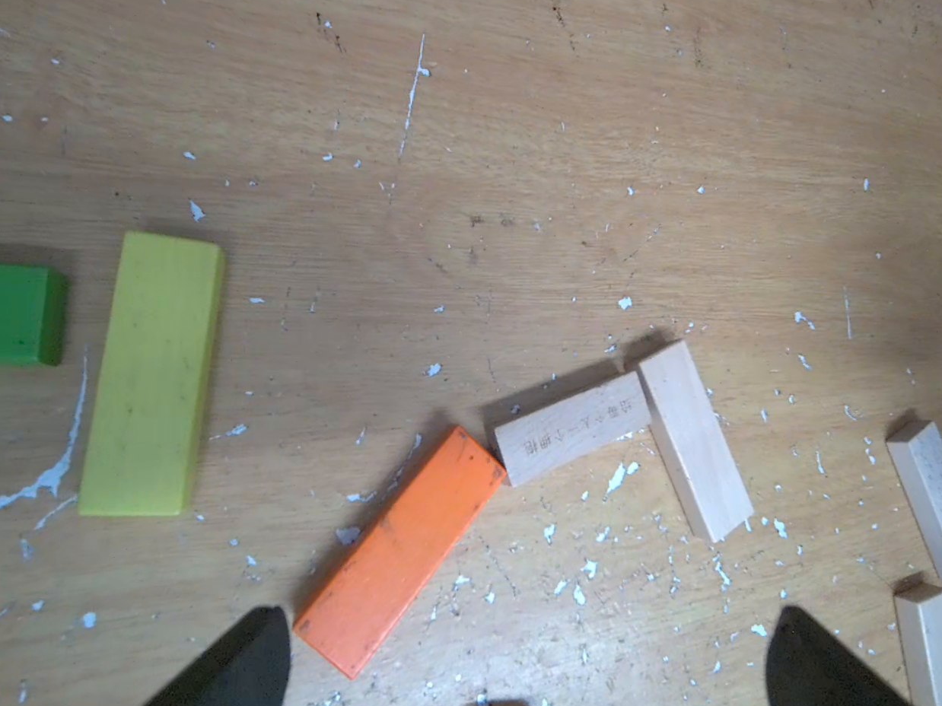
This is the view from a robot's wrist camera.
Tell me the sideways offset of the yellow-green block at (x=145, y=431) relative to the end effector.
12.4 cm left.

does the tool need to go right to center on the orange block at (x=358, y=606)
Nope.

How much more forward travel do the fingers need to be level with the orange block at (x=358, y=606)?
About 6.4 cm.

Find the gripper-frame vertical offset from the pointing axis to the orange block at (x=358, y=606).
7.7 cm down.

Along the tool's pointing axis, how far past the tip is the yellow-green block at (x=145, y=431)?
About 7.8 cm.

